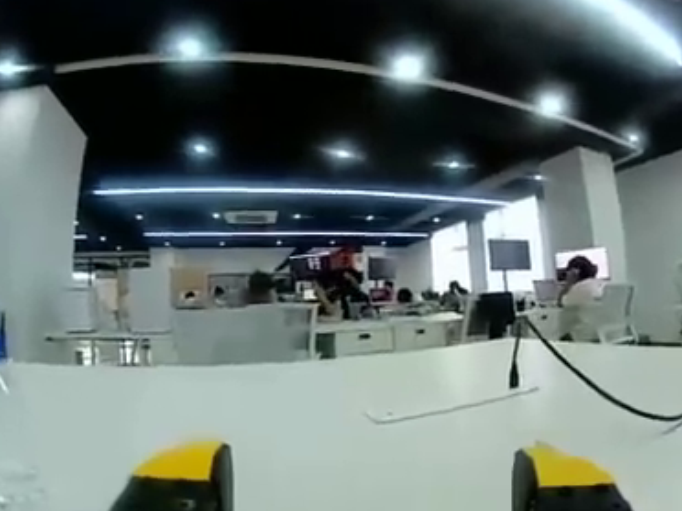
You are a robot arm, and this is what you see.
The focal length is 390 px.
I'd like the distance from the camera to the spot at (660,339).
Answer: approx. 377 centimeters
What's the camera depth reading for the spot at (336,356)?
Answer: approx. 240 centimeters
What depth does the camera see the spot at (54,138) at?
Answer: approx. 226 centimeters
